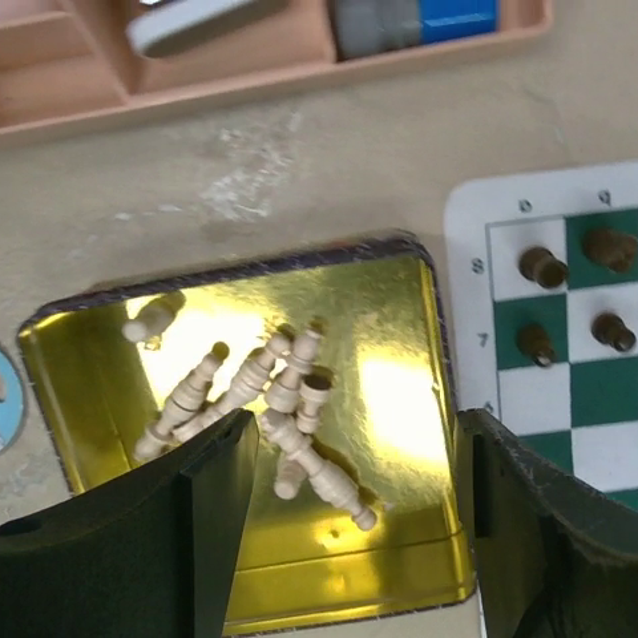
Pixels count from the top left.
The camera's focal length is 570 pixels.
The off-center distance of the gold tin seen at (323, 572) from the gripper centerline is 3 centimetres to the left.
